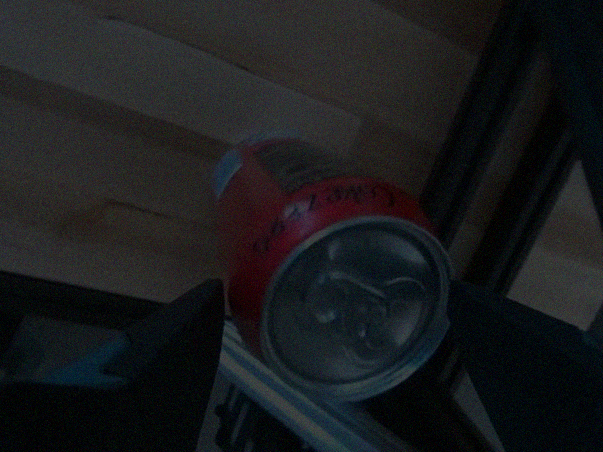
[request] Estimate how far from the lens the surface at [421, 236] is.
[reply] 0.101 m or so.
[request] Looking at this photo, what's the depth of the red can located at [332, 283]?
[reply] The depth is 0.102 m.
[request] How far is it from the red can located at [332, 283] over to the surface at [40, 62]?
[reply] About 0.164 m.
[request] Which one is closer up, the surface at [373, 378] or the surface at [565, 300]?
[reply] The nearer one is the surface at [373, 378].
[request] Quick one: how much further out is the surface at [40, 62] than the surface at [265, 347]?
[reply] It's 0.076 m farther away.
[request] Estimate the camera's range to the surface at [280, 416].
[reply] Approximately 0.203 m.
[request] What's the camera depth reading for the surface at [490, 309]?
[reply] The depth is 0.084 m.
